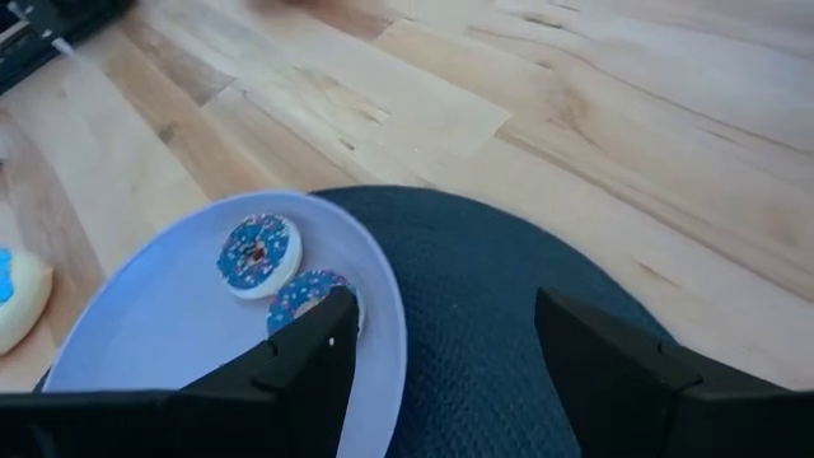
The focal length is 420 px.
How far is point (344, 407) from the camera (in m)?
0.09
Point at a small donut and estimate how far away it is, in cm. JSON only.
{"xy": [261, 253], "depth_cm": 22.4}
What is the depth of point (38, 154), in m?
0.39
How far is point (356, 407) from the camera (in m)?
0.17
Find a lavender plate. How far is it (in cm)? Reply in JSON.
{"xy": [162, 326], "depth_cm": 23.7}
